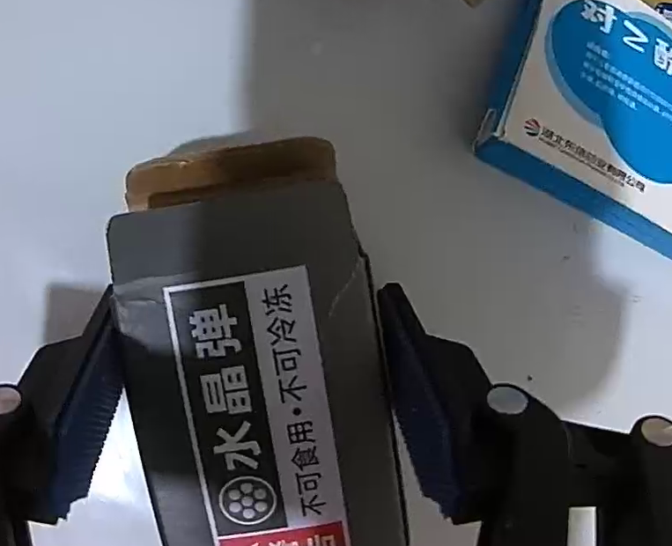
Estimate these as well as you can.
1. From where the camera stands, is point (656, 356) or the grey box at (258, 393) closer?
the grey box at (258, 393)
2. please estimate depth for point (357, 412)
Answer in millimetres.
~103 millimetres
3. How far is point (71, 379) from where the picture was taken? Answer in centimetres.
~8.5 centimetres
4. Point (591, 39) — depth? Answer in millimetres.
~117 millimetres
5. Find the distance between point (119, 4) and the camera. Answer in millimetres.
~122 millimetres
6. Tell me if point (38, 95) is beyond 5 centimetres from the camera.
yes
